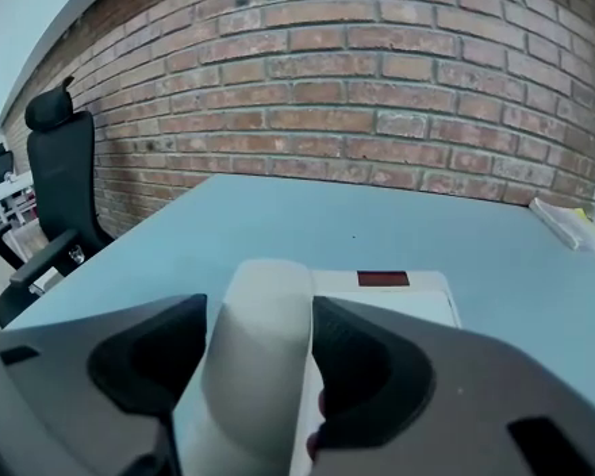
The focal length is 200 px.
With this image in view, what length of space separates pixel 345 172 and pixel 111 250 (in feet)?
1.655

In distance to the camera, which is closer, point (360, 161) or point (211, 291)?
point (211, 291)

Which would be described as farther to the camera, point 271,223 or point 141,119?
point 141,119

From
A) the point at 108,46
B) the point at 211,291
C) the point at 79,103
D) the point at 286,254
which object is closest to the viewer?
the point at 211,291

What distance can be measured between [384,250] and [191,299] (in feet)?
0.905

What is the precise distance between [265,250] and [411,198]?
350mm

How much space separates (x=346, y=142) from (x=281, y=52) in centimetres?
25.2

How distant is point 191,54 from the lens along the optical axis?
349mm

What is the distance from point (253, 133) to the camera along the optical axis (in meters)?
0.456

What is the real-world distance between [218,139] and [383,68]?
439mm

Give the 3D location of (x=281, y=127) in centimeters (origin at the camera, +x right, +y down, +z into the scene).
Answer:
(-3.0, -25.9, 43.7)

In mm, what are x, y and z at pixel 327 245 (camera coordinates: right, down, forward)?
(45, 11, 305)

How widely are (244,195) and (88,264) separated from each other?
12.71 inches

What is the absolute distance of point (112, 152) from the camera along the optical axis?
58.4 cm

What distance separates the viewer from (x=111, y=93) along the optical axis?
17.00 inches

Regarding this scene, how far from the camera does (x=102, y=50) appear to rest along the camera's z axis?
0.328m

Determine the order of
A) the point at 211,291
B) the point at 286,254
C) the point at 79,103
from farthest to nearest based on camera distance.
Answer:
the point at 79,103 > the point at 286,254 > the point at 211,291

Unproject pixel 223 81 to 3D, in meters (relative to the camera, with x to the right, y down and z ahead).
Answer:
(-0.171, -0.382, 0.387)

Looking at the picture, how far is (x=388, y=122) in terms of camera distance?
38.7 cm

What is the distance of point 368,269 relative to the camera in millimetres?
269

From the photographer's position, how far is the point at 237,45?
0.330 m

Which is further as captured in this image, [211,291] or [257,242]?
[257,242]

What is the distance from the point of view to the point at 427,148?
0.400 m
